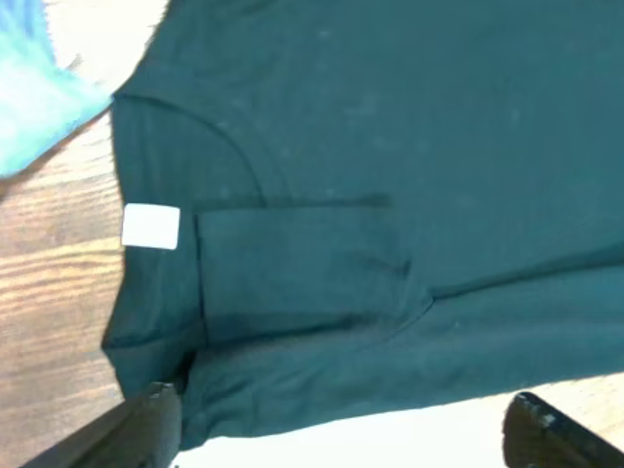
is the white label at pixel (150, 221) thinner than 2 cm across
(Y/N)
N
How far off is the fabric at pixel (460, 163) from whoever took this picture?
approximately 38.6 cm
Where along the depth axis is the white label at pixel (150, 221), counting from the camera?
approximately 31.5 cm
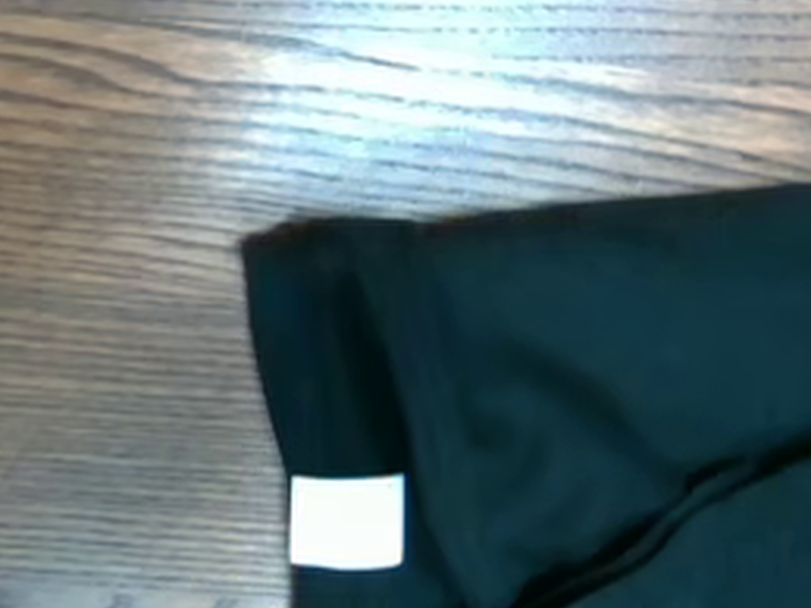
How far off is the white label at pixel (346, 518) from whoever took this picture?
approximately 29.7 cm
